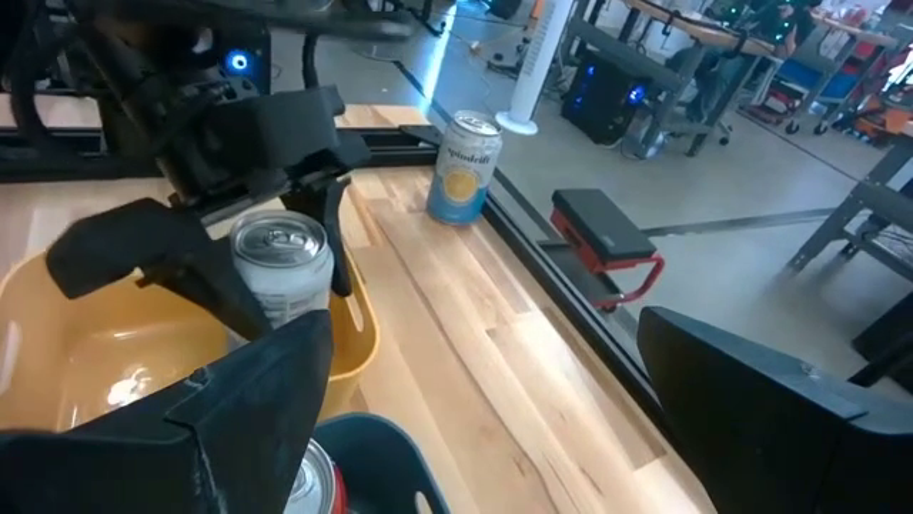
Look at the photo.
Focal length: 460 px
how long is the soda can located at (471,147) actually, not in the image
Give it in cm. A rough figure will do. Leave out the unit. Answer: 13
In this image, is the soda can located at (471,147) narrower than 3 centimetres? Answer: No
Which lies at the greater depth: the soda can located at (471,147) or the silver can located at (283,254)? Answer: soda can
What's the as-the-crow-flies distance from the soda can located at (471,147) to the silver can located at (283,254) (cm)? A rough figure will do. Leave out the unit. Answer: 27
